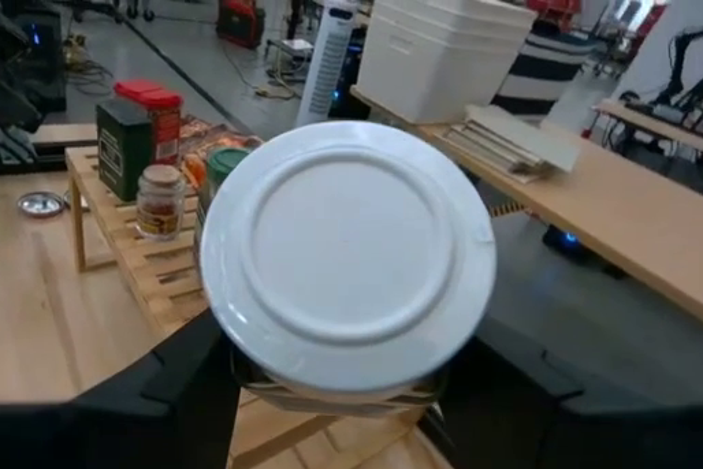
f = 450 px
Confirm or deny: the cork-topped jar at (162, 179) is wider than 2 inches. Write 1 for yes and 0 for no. 0
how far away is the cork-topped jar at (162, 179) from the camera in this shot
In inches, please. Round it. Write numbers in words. Fifteen inches.
